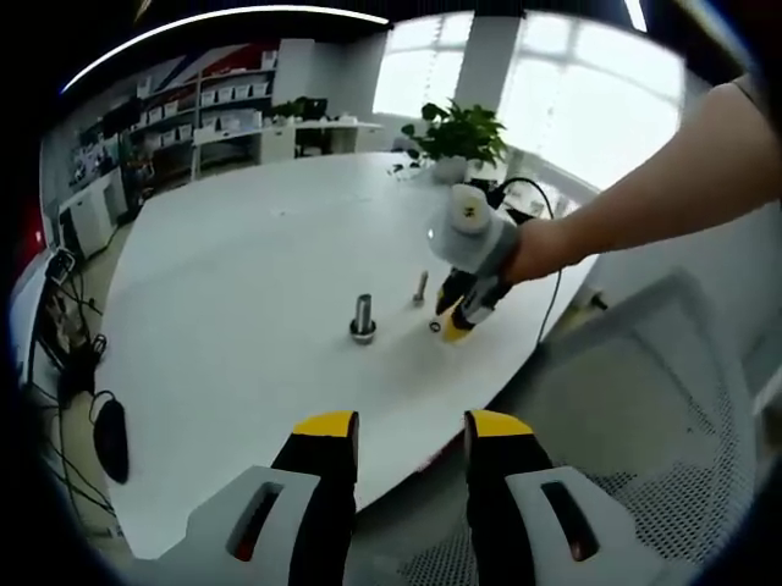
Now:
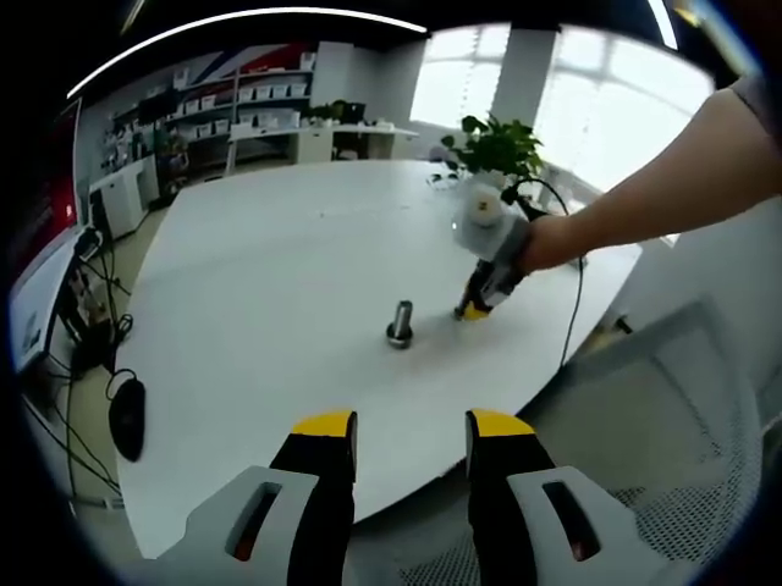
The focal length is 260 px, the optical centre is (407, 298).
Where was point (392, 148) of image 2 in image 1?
[356, 141]
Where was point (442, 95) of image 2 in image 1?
[405, 85]
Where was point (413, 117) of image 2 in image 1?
[376, 109]
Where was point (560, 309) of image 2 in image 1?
[529, 290]
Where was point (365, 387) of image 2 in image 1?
[333, 385]
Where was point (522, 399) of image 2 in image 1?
[495, 385]
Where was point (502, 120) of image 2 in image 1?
[464, 106]
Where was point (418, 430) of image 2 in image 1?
[390, 425]
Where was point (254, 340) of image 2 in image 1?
[221, 347]
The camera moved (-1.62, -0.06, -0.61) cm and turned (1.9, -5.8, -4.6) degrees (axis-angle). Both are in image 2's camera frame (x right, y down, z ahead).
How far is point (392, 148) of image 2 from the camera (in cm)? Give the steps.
Match in image 1: (356, 141)
Lens distortion: too large to triangulate
Estimated depth ~ 302.5 cm
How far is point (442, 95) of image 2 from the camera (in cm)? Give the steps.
Match in image 1: (405, 85)
Lens distortion: too large to triangulate
Estimated depth ~ 301.7 cm
